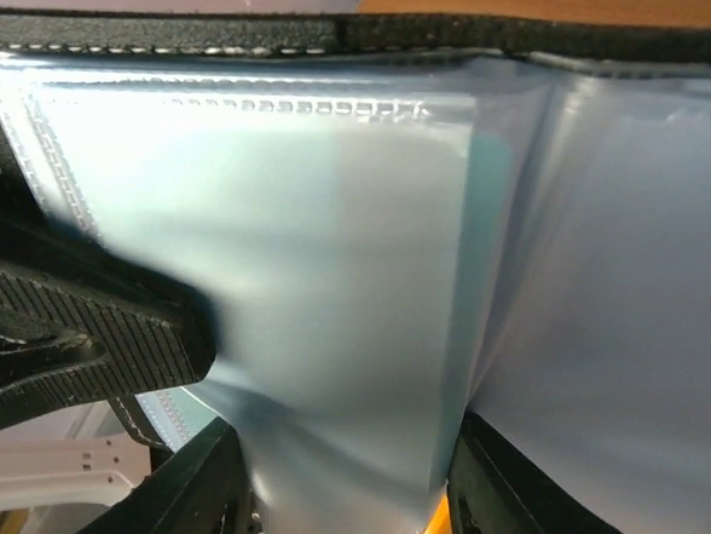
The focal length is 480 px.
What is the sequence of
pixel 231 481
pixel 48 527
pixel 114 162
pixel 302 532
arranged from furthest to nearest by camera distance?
pixel 48 527, pixel 302 532, pixel 231 481, pixel 114 162

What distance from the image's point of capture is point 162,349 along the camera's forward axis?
71 mm

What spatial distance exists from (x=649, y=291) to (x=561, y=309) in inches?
0.59

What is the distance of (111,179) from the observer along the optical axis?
0.062 m

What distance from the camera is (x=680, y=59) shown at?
0.056 metres

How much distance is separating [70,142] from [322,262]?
0.036 meters

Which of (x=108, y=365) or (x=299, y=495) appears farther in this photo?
(x=299, y=495)

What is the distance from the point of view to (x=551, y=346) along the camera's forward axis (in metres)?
0.092

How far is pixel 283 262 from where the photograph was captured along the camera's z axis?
0.217 ft

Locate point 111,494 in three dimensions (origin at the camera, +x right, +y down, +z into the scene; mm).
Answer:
(-234, 218, 446)

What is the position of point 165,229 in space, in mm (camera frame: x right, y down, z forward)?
(-26, -5, 65)

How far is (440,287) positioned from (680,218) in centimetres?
4.0

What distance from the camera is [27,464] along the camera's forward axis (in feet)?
1.272

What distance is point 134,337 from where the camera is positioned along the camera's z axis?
0.070 metres

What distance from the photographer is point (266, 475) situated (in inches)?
3.86
